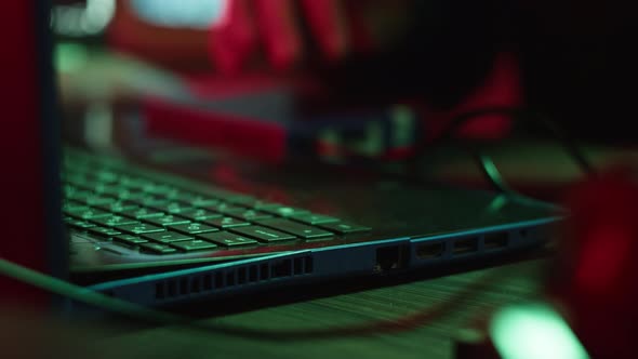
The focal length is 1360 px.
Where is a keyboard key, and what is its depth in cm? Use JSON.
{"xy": [295, 228], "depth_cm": 63.5}
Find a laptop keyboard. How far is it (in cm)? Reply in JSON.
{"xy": [180, 212], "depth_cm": 66.7}
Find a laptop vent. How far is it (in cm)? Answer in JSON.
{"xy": [231, 278], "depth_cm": 57.9}
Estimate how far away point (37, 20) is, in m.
0.516
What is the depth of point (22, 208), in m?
0.519
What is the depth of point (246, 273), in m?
0.582
